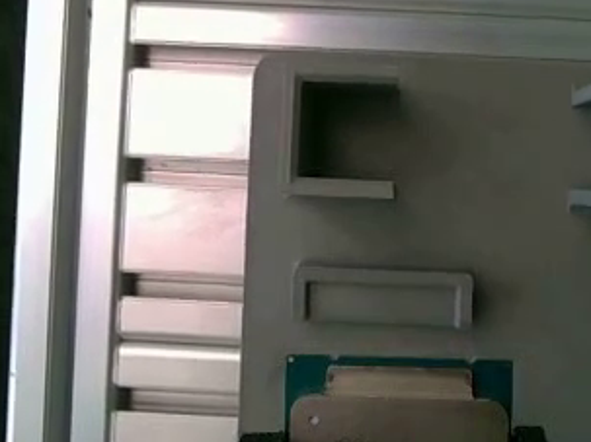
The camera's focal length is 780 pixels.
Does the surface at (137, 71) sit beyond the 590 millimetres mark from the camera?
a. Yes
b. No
b
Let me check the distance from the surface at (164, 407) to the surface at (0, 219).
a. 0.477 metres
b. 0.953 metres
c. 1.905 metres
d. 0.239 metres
b
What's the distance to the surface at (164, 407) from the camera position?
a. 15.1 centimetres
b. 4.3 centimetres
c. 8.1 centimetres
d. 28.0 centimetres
d
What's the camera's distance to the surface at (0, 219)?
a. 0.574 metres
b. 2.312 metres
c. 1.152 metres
c
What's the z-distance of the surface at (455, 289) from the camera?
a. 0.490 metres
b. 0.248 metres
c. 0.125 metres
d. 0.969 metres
b
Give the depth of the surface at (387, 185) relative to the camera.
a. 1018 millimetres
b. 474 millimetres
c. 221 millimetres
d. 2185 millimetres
c
